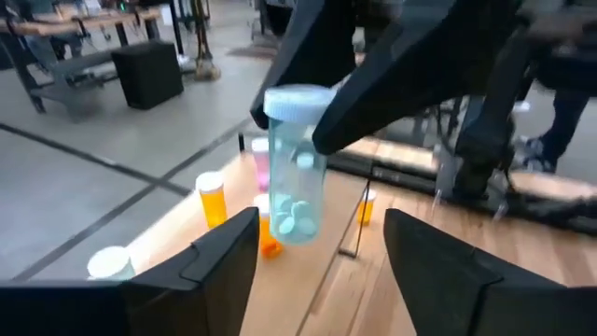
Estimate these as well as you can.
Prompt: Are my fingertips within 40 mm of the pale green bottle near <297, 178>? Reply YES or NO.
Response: YES

